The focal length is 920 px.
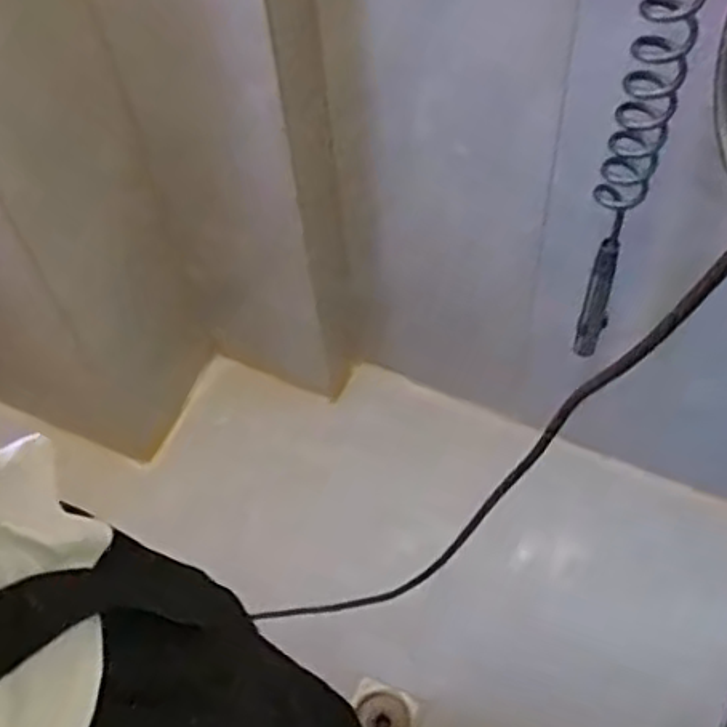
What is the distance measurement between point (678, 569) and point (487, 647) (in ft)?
1.096

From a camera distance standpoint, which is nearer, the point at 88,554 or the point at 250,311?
the point at 88,554

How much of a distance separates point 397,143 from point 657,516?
710 millimetres

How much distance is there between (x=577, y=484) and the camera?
1434 millimetres

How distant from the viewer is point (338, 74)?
3.489 feet

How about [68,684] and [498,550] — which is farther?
[498,550]

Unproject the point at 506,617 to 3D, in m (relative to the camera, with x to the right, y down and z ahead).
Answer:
(0.236, 0.419, 1.488)

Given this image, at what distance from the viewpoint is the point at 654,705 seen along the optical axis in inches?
54.96

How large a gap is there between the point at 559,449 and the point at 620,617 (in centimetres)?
28.4

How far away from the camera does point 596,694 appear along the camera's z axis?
142.8cm

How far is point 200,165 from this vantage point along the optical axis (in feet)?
3.739

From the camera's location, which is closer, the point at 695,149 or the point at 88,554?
the point at 88,554

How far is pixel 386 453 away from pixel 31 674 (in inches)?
43.28

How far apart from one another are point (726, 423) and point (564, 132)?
0.554 m

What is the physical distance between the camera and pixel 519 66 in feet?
2.934

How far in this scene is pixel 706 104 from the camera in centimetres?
80.0

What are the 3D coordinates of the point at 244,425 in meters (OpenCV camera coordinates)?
(-0.194, 0.102, 1.492)

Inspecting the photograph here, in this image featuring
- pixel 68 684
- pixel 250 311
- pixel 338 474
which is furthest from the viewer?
pixel 338 474

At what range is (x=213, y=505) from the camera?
4.872ft

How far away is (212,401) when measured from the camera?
1.491 m

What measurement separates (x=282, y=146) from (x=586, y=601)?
850 mm

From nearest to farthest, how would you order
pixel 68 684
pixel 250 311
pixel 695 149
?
pixel 68 684, pixel 695 149, pixel 250 311

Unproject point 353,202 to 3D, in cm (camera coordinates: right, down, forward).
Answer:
(-1.3, -20.2, 118.5)
